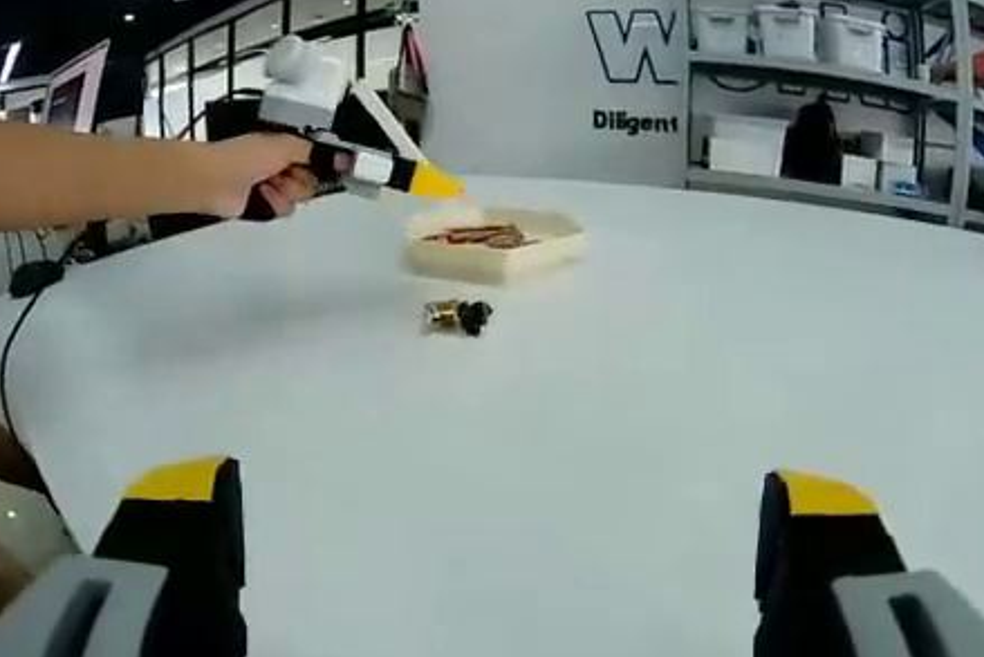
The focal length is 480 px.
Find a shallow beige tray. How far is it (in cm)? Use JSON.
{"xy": [539, 254], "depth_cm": 45.5}
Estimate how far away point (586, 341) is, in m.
0.33
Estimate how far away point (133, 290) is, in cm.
42.6
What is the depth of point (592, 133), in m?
2.65
